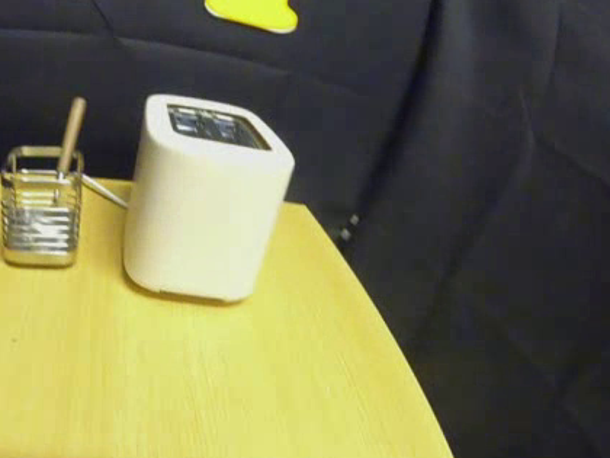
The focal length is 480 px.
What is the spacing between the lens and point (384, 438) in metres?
0.343

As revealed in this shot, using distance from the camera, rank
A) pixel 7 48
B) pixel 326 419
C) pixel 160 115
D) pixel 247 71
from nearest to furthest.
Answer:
pixel 326 419, pixel 160 115, pixel 7 48, pixel 247 71

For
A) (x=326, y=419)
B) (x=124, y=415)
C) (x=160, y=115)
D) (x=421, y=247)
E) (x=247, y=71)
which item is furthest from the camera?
(x=421, y=247)

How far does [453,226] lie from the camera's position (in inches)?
35.31

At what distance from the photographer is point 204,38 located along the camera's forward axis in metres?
0.718

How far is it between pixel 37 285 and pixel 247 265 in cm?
19.3

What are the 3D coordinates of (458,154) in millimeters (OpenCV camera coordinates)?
(307, -174, 883)

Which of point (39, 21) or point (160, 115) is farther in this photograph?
point (39, 21)

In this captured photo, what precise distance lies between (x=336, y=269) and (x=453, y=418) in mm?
505

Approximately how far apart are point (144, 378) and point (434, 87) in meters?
0.842

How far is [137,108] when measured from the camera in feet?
2.382

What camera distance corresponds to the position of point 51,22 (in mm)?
595

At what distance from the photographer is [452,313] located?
0.888m

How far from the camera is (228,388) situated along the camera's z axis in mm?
334

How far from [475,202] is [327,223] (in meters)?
0.331

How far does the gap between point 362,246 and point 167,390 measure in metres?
0.792

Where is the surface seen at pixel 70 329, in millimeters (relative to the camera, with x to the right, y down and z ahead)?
(-184, 89, 335)

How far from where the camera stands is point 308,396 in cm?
35.7

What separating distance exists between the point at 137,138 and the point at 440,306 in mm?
648

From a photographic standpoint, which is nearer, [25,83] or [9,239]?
[9,239]

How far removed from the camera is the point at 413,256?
3.165 feet

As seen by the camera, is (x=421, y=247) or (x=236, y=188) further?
(x=421, y=247)

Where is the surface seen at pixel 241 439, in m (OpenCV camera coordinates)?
(-0.036, 0.161, 0.292)
